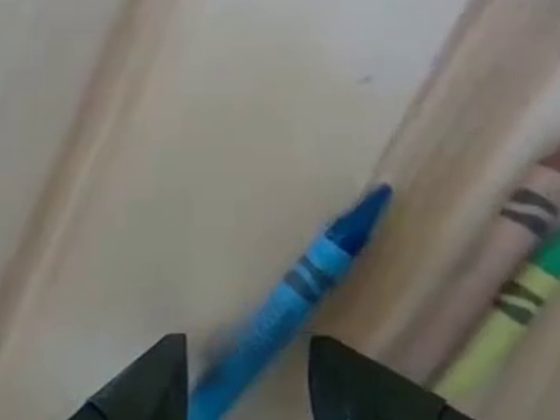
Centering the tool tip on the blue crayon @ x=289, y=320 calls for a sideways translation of 0.7 cm to the right.
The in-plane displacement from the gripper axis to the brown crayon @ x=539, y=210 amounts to 5.7 cm to the right and 2.9 cm up.
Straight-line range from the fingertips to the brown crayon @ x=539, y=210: 6.5 cm.
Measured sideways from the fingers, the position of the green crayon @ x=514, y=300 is 5.3 cm to the right.
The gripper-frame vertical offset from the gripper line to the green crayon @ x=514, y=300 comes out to 1.1 cm up.
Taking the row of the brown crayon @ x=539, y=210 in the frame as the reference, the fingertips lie below it.
